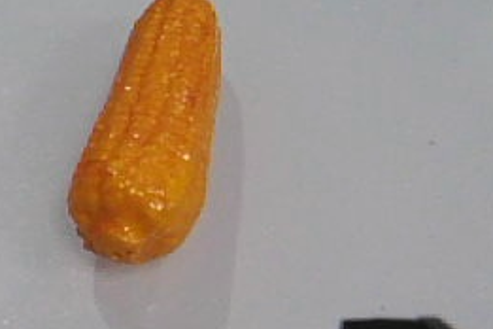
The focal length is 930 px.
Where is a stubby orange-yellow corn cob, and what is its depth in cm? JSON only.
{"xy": [136, 195], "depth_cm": 31.1}
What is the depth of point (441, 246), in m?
0.350
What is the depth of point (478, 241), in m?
0.352
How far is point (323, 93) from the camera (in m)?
0.400
